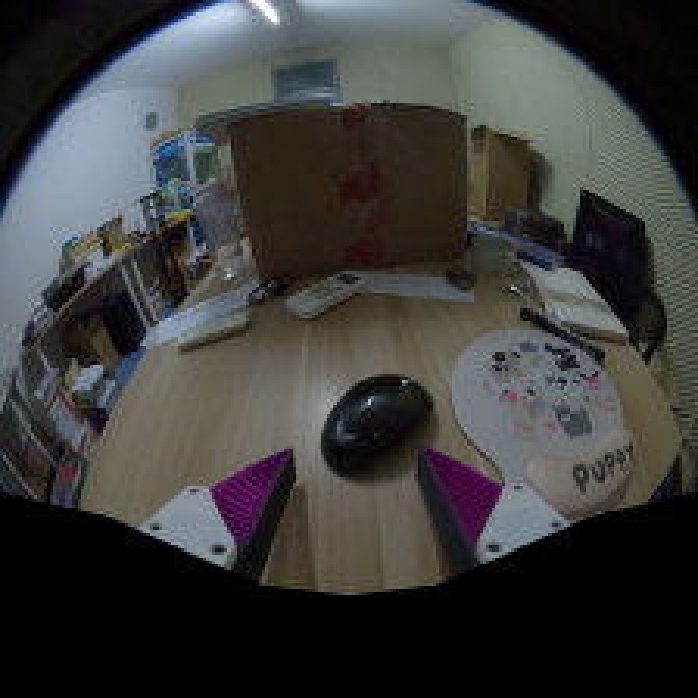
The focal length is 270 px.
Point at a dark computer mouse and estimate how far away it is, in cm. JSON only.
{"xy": [378, 412], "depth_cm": 20.5}
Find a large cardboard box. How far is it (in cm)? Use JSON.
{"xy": [328, 191], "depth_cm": 39.1}
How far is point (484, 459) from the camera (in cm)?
18.9
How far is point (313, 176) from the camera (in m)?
0.370
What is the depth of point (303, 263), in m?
0.468
